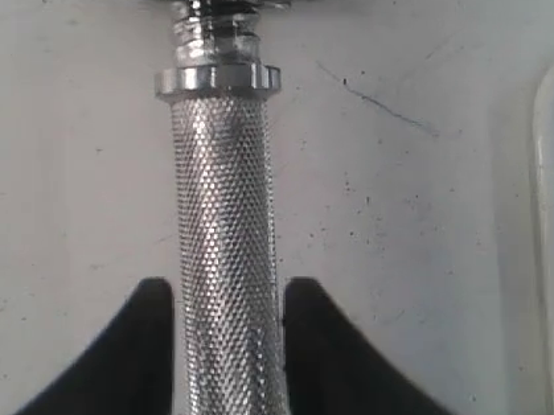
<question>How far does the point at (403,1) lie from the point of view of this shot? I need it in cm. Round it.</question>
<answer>25 centimetres.</answer>
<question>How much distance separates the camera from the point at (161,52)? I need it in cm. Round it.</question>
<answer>22 centimetres.</answer>
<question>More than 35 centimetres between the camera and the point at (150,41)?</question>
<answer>Nope.</answer>
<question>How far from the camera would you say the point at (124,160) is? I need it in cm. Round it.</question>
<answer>21 centimetres.</answer>
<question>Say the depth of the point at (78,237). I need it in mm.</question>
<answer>206 millimetres.</answer>
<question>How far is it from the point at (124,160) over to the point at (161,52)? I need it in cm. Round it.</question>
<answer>4 centimetres.</answer>
